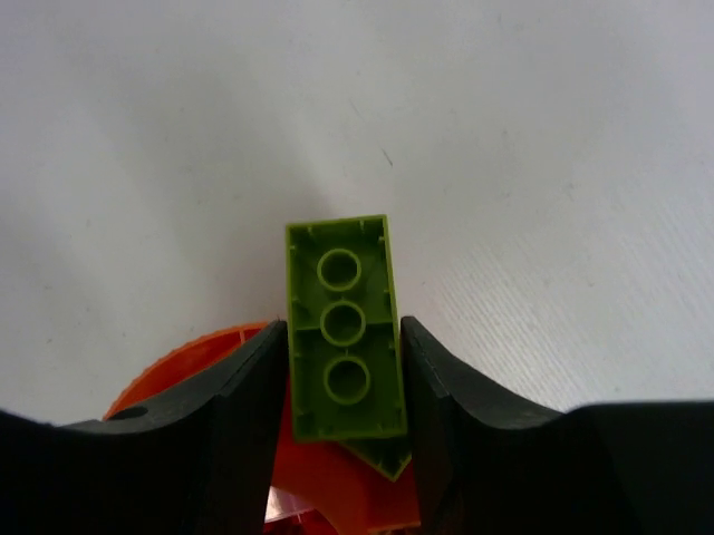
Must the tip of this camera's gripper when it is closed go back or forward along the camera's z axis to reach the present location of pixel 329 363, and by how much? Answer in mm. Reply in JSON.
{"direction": "back", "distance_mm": 25}

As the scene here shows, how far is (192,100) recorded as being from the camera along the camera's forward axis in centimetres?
25.4

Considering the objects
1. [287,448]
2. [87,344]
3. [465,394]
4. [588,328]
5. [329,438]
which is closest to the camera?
[465,394]

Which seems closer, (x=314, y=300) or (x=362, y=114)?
(x=314, y=300)

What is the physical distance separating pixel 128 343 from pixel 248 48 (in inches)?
7.25

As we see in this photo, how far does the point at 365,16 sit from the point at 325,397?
21.6 cm

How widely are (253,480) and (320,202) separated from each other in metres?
0.171

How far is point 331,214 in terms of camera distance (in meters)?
0.245

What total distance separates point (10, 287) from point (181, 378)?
181 millimetres

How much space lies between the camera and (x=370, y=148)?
0.802 feet

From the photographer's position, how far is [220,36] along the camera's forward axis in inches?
10.00

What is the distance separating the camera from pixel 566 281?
0.766 feet

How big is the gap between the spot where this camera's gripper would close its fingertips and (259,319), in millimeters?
111

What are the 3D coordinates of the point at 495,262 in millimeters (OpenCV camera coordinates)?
(73, -4, 237)

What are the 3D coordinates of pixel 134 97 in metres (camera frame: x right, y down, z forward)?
(-0.133, -0.102, 0.258)

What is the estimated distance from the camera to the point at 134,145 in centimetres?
25.7

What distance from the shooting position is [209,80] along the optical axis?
9.99 inches

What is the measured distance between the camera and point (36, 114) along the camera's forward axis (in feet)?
0.863

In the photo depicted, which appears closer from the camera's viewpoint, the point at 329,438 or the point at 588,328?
the point at 329,438

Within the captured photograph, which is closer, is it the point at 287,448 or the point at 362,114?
the point at 287,448

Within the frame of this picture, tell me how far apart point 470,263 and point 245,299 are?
0.125 metres

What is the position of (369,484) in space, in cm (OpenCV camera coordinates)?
(0.4, 7.6, 15.7)

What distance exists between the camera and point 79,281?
0.845ft

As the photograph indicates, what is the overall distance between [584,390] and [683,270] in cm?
8.2

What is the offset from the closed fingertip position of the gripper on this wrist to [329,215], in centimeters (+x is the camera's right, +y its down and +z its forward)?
(-1.1, -5.0, 9.6)

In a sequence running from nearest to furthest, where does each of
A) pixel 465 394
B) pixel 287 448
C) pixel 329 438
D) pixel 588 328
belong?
pixel 465 394 → pixel 329 438 → pixel 287 448 → pixel 588 328

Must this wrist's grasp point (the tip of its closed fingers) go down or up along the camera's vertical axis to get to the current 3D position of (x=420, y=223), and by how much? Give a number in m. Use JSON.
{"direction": "up", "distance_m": 0.045}
